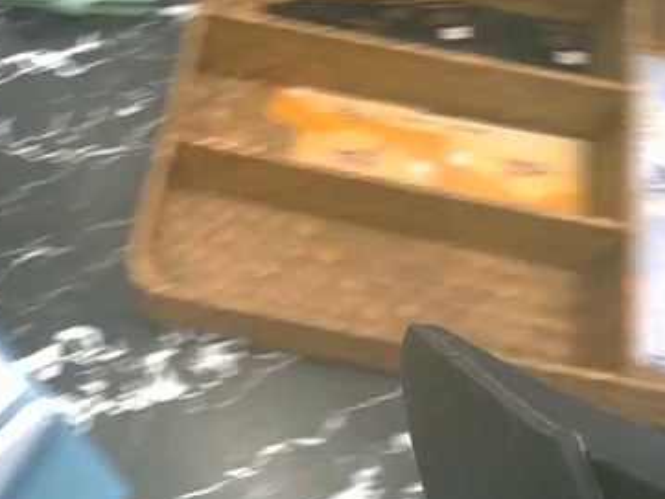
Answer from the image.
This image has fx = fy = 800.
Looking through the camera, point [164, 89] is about 493 millimetres away.
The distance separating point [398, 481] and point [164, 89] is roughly 270 millimetres.
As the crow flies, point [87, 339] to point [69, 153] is 117 millimetres.
